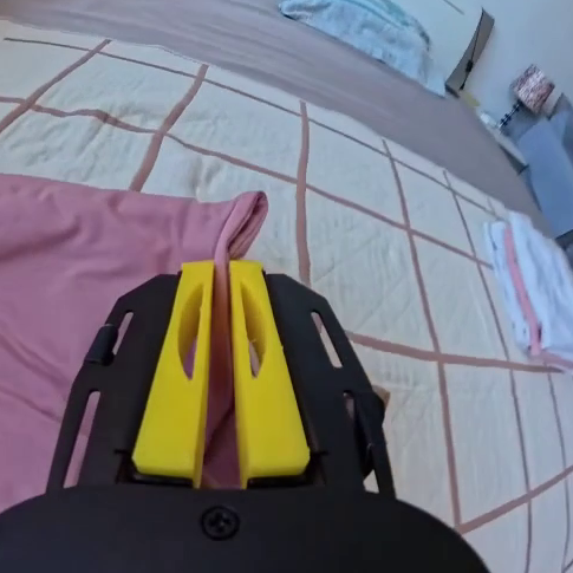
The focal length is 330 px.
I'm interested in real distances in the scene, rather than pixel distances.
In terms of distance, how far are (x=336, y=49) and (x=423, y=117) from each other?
38.9 centimetres

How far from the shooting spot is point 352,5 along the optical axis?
109.8cm

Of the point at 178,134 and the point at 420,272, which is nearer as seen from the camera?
the point at 178,134

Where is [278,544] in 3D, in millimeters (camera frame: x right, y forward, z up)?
(1, 46, -43)

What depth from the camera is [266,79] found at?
57.9 centimetres

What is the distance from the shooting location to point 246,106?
479mm

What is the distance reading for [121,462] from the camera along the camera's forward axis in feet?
0.188

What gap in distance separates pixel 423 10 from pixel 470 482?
6.818 feet

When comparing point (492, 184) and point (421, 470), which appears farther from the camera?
point (492, 184)

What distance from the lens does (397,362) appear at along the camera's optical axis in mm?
350

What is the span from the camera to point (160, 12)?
60.6cm

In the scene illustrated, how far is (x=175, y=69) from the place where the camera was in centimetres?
46.2

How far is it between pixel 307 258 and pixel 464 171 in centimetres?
73.0

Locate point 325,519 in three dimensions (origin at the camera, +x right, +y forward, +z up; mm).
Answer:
(9, 51, -41)

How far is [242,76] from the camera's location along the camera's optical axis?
1.782ft

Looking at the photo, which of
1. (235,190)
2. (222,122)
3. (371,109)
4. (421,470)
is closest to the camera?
(421,470)

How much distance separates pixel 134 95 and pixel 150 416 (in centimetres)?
46.3

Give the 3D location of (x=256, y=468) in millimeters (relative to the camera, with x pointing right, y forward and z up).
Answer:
(-5, 63, -38)

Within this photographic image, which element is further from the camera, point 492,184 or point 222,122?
point 492,184

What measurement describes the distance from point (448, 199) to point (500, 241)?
0.138m

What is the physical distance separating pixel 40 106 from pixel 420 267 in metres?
0.550

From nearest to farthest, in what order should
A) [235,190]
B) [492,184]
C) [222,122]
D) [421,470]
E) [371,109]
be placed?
[421,470] < [235,190] < [222,122] < [371,109] < [492,184]

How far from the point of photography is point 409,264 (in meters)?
0.454
